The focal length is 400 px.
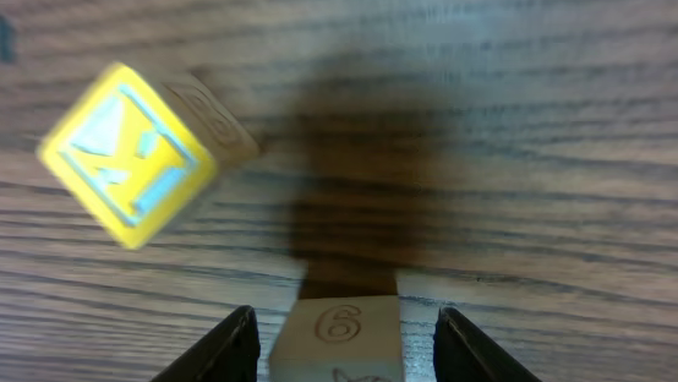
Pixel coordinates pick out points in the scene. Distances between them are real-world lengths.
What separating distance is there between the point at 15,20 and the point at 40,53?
1.1 cm

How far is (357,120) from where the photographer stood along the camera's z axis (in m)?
0.107

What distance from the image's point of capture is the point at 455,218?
0.109m

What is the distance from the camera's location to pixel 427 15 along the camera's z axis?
10.0 cm

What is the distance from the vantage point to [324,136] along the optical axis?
10.9cm

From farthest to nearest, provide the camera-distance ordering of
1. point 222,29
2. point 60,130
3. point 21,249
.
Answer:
point 21,249 → point 222,29 → point 60,130

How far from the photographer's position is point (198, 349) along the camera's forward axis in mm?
71

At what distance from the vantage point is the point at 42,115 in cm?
11.8

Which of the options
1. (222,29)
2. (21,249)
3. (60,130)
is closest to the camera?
(60,130)

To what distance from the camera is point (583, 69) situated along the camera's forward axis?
0.321 feet

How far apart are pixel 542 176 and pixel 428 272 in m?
0.040

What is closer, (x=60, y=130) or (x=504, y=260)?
(x=60, y=130)

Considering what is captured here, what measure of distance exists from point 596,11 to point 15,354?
0.670 feet

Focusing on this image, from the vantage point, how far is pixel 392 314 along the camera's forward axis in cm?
10.2

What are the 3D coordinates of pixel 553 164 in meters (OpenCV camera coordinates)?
(0.057, -0.007, 0.103)

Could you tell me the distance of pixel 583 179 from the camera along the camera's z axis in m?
0.103

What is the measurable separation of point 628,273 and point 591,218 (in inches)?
0.74

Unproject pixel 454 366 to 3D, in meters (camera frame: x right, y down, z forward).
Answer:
(0.023, 0.035, 0.078)

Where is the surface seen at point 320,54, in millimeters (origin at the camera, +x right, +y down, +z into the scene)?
(-5, -36, 105)

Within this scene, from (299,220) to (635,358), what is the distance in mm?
103

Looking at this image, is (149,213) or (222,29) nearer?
(149,213)

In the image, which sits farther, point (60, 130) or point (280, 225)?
point (280, 225)

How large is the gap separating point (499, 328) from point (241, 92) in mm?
99
